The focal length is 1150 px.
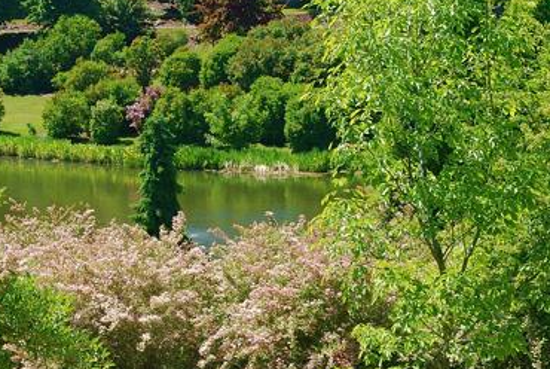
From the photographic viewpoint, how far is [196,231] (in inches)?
1638

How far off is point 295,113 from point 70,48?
903 inches

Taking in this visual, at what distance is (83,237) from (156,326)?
3.16 meters

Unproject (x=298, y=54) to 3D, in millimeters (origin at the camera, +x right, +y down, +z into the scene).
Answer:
(1360, -7696, 68164)

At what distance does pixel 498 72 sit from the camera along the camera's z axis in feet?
40.1

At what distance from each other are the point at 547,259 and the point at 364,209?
6.65 feet

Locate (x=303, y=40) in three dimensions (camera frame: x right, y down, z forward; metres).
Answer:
(1.76, -8.73, 70.11)

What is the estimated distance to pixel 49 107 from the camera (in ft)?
219

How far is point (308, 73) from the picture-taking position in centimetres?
6637

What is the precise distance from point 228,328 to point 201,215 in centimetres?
2426

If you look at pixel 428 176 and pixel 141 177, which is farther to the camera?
pixel 141 177

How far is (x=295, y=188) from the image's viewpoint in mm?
53864

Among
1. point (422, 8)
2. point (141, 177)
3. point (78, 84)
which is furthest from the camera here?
point (78, 84)

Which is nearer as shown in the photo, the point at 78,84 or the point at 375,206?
the point at 375,206

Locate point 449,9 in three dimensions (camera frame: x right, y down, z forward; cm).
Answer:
(176, -176, 1167)

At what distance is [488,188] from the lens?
11866 mm

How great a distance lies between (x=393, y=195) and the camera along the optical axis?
40.8ft

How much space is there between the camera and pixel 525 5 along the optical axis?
12608 millimetres

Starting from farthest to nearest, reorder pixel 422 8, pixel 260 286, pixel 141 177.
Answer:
pixel 141 177, pixel 260 286, pixel 422 8

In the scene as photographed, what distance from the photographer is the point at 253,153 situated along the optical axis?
61049 mm

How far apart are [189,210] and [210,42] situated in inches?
1340

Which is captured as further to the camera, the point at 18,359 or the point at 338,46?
the point at 18,359

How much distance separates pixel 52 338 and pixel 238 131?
171 ft
